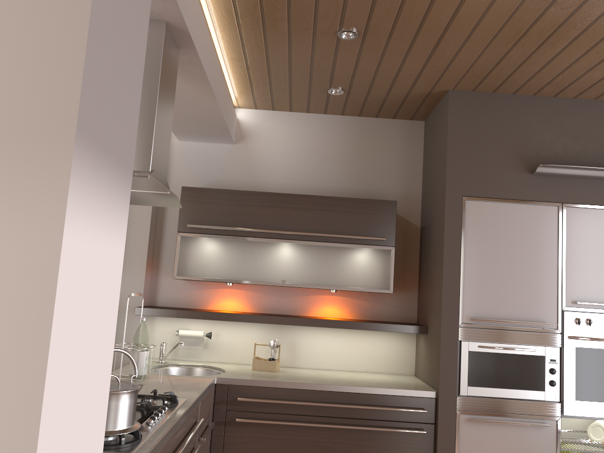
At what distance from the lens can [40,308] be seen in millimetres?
1074

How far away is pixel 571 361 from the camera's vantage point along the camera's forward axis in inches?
118

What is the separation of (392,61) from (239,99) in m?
1.19

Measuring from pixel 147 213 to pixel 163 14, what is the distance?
177 centimetres

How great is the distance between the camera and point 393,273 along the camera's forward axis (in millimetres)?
3329

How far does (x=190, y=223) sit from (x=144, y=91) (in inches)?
57.2

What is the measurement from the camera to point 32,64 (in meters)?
1.14

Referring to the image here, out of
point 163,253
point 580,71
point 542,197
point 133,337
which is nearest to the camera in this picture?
point 580,71

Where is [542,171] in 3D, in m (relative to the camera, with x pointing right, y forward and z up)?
(1.41, 3.07, 0.32)

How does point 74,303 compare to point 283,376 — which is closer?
point 74,303

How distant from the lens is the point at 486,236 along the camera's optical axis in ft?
10.1

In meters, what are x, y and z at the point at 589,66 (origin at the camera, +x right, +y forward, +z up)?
(1.52, 2.76, 0.84)

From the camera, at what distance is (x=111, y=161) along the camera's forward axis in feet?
4.39

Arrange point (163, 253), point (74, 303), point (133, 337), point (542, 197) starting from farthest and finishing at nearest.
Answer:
point (163, 253) > point (133, 337) > point (542, 197) > point (74, 303)

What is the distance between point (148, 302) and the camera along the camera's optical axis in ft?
11.8

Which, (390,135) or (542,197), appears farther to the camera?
(390,135)

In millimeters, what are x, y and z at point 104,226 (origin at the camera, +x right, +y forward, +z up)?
(-499, 1324, -1)

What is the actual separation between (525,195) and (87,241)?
264 centimetres

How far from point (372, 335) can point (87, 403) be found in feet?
8.31

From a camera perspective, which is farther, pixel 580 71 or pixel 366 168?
pixel 366 168

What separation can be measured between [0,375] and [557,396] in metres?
2.90

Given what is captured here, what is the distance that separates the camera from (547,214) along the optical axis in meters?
3.11

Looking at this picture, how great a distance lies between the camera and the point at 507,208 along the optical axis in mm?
3109
